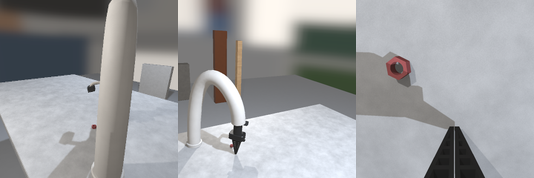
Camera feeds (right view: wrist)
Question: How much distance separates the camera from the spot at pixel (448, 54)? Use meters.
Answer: 0.143 meters

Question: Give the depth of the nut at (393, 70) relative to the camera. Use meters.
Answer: 0.149 meters

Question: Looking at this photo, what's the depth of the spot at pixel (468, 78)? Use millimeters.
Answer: 147 millimeters

